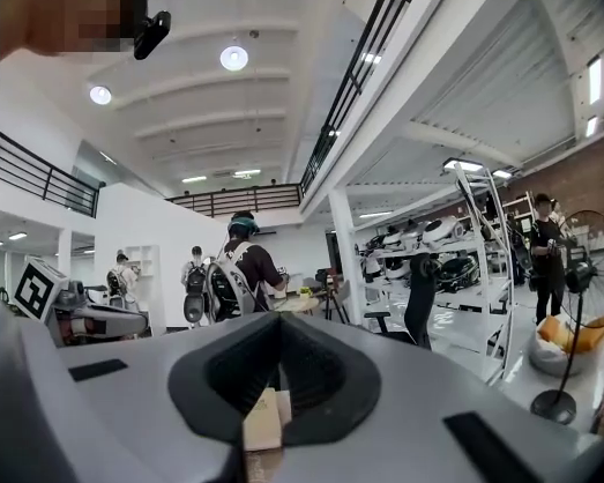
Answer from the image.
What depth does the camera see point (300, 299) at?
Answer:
2.19 m.
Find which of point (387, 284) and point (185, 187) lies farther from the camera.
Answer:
Point (185, 187).
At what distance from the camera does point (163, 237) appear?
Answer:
3.03 m.
